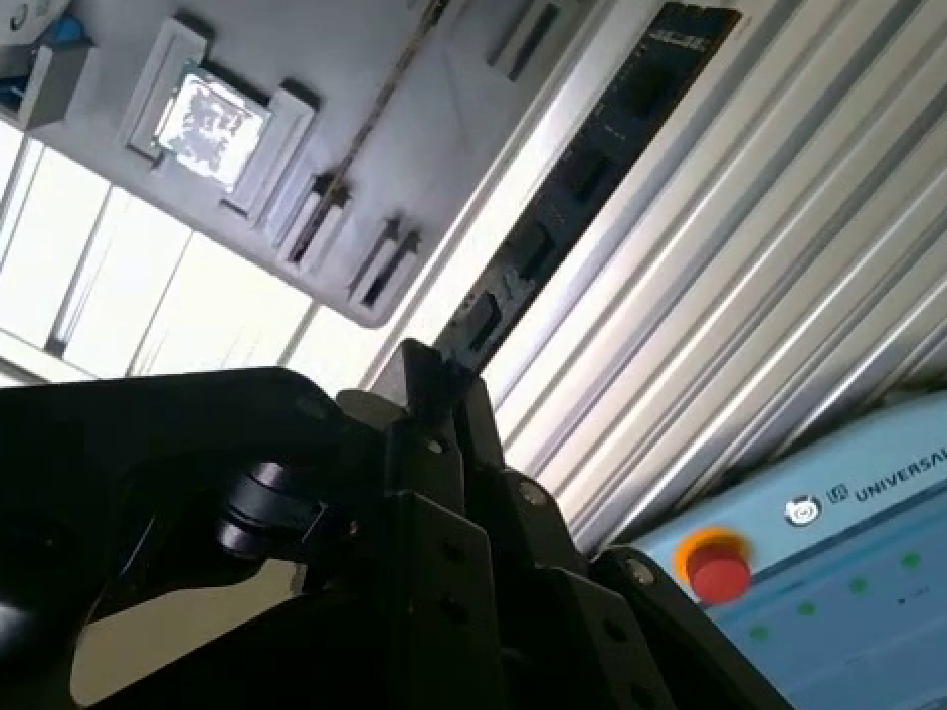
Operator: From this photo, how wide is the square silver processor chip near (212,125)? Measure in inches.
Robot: 1.4 in
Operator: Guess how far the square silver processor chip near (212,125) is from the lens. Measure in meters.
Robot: 0.314 m
